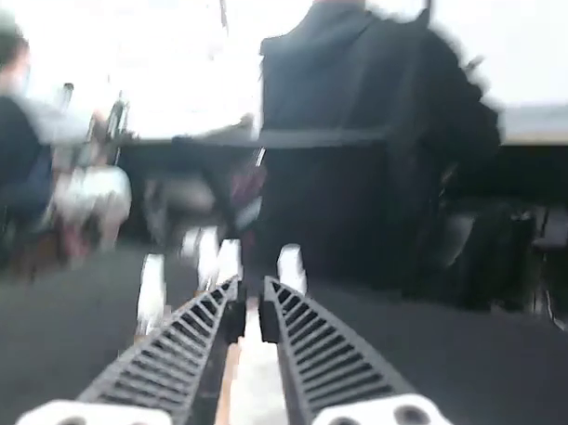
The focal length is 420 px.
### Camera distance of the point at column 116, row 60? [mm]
The point at column 116, row 60 sits about 2588 mm away.

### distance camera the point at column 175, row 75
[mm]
About 2465 mm from the camera.

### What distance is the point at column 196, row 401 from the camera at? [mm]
Roughly 87 mm from the viewpoint.

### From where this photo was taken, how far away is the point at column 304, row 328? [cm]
It's 10.7 cm away.

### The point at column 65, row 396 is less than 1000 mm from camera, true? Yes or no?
Yes.

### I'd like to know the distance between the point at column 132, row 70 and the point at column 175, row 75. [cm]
My estimate is 30.7 cm.

